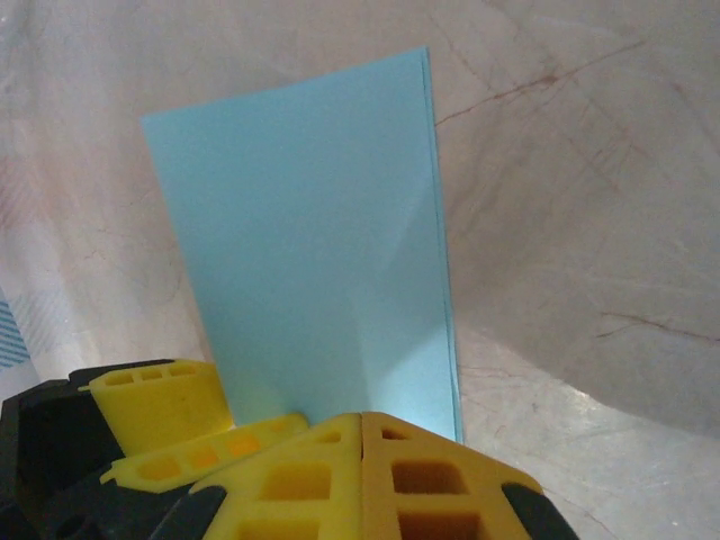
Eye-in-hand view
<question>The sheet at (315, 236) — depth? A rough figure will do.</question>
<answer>~13 cm</answer>
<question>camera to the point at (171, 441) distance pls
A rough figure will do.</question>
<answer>~18 cm</answer>
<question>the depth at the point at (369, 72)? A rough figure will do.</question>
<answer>~10 cm</answer>
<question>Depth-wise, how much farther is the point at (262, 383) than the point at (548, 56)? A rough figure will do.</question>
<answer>~10 cm</answer>
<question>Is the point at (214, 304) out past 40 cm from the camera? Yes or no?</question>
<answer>No</answer>
